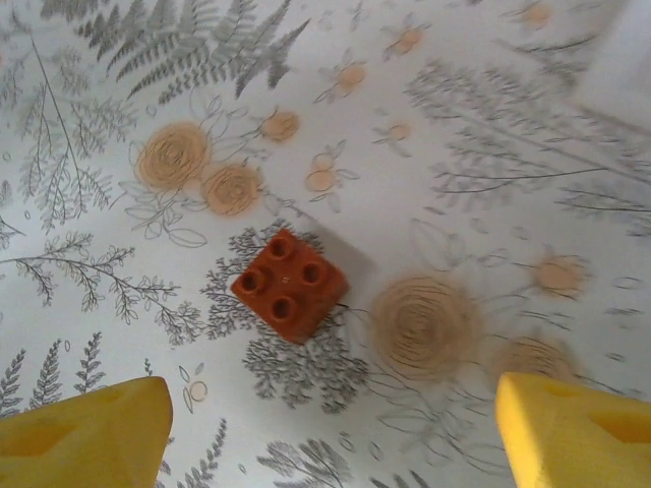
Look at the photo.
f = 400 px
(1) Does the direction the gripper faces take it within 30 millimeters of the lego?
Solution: Yes
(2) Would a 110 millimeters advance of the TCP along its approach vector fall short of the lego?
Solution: No
